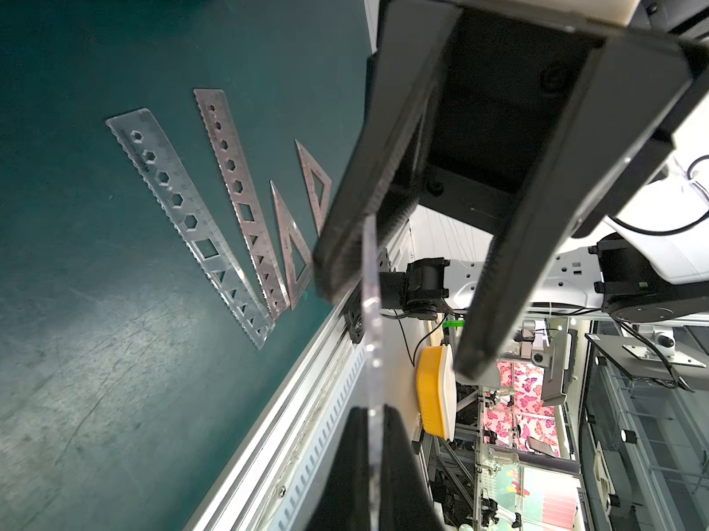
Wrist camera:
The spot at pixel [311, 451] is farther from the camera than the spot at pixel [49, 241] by 21 cm.
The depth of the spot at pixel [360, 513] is 6 cm.
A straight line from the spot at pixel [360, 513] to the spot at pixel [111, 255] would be 21 cm long.
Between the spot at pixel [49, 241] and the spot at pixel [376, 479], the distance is 20 cm.
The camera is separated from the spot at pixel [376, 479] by 7 cm.
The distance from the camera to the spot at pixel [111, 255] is 20 cm.
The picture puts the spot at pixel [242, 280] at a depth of 29 cm.
